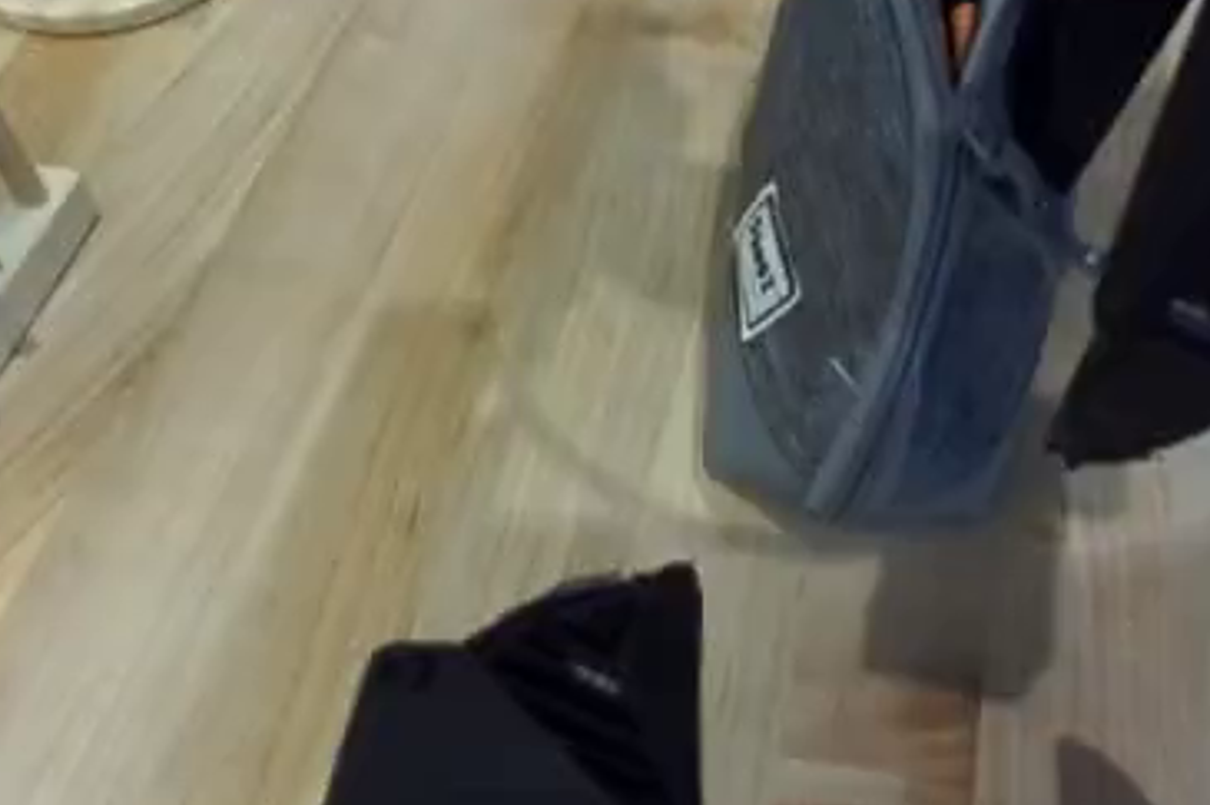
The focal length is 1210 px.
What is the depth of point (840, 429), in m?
0.270
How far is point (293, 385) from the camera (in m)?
0.321
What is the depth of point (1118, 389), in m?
0.194
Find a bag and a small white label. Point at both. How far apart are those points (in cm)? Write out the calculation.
Bag: at (903, 246), depth: about 25.5 cm
Small white label: at (764, 273), depth: about 29.9 cm
Gap in the image plane: about 2.7 cm
Depth gap = 29.9 - 25.5 = 4.4 cm
Distance = sqrt(gap in the image plane^2 + depth gap^2) = sqrt(2.7^2 + 4.4^2) = 5.2 cm
